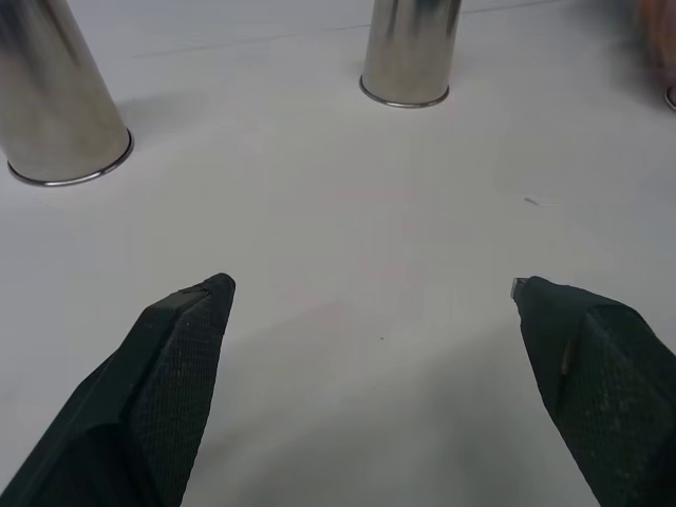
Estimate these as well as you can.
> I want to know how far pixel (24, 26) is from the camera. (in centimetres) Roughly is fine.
16 cm.
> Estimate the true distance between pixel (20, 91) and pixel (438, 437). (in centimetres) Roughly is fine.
21 cm.
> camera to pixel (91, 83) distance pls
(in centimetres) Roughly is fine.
19 cm.
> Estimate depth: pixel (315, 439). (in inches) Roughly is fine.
4 in.
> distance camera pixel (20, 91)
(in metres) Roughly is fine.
0.17 m.
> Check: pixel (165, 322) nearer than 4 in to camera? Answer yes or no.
Yes.
